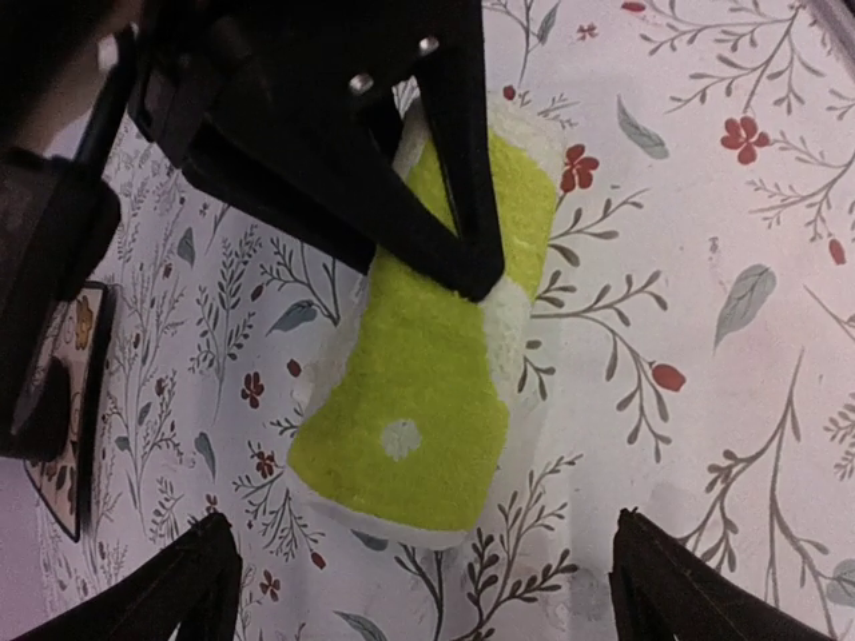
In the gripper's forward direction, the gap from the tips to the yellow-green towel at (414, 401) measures 2.5 cm.
